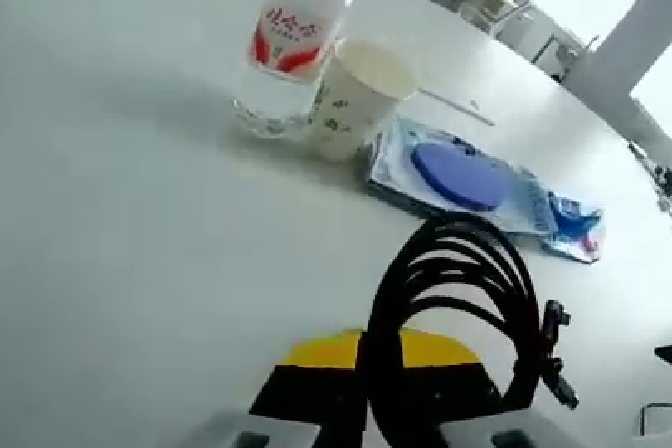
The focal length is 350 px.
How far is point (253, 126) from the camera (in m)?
0.256
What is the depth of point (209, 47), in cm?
30.5
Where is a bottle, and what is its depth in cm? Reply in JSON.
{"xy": [299, 20], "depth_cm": 19.3}
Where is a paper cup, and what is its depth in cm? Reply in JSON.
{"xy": [374, 87], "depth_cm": 24.6}
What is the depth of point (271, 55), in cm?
20.9
